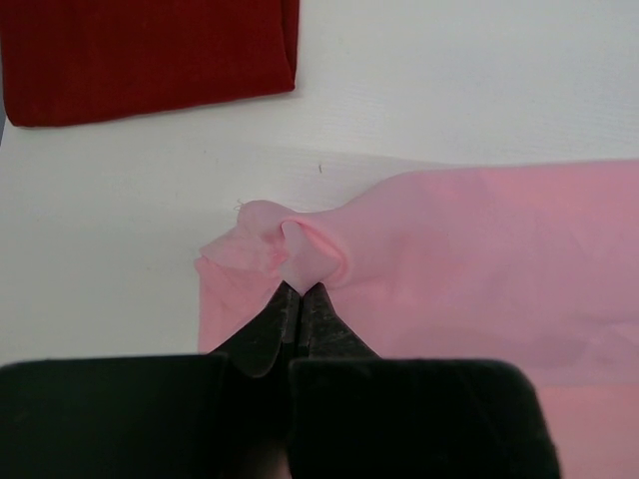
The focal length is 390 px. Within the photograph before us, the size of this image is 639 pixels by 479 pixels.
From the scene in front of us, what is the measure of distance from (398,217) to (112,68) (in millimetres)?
248

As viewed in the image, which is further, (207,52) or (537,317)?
(207,52)

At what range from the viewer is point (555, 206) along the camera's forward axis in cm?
26.0

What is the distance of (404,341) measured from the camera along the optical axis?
0.259 m

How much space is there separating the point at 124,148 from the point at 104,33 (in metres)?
0.087

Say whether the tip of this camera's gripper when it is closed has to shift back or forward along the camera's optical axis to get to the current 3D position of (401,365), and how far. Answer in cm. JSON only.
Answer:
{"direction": "back", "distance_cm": 11.6}

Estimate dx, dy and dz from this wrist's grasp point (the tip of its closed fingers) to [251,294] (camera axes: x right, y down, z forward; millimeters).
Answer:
(-41, 17, 110)

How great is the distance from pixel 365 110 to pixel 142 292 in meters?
0.223

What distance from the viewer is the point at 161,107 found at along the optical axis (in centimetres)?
30.2

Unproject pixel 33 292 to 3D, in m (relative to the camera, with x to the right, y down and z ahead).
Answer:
(-0.239, 0.040, 0.320)

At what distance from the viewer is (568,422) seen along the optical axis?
9.77 inches

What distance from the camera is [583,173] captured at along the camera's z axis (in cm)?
26.3

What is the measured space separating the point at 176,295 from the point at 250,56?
0.188 metres

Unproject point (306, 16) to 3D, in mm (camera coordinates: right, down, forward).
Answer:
(-13, -177, 299)

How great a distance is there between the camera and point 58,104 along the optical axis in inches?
12.29

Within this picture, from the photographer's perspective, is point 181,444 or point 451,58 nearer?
point 181,444

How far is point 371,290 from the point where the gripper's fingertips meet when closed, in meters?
0.112

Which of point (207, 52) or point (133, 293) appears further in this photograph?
point (133, 293)

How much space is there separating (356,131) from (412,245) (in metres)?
0.098

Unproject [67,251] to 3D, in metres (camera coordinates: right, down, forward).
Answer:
(-0.209, 0.006, 0.317)

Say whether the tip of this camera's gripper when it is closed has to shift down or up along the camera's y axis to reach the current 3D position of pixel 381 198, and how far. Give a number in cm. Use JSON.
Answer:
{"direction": "up", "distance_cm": 4.8}

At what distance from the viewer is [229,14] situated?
28.4cm

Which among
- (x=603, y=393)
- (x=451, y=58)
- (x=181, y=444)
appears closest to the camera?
(x=181, y=444)

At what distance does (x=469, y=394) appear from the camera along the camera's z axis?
0.105ft

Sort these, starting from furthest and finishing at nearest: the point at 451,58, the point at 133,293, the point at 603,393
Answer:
1. the point at 133,293
2. the point at 451,58
3. the point at 603,393

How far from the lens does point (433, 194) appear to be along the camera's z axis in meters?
0.266

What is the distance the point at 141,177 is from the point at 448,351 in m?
0.266
